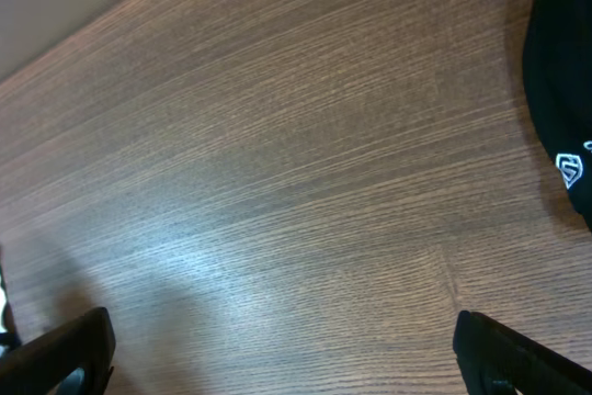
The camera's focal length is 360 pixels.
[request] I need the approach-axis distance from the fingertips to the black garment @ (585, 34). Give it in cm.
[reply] 12.7
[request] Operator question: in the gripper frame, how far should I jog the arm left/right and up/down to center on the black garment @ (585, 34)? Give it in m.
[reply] right: 0.149; up: 0.071
